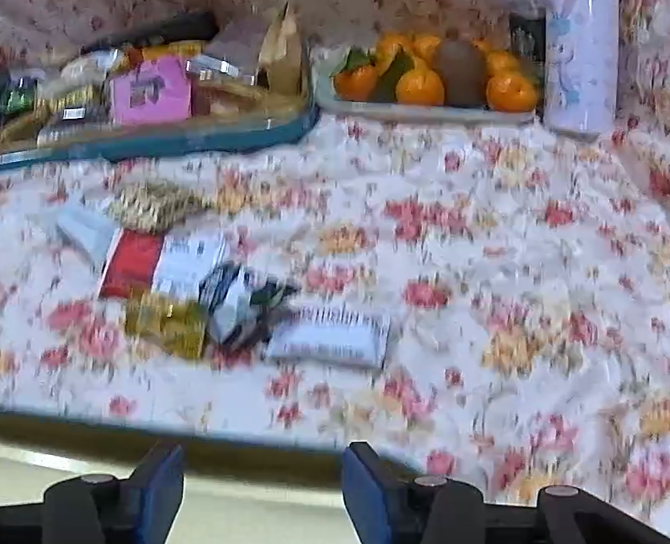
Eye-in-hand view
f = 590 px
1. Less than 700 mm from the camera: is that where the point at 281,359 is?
yes
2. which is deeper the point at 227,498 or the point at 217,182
point at 217,182
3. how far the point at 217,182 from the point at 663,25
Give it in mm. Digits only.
384
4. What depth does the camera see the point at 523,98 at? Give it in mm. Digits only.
462
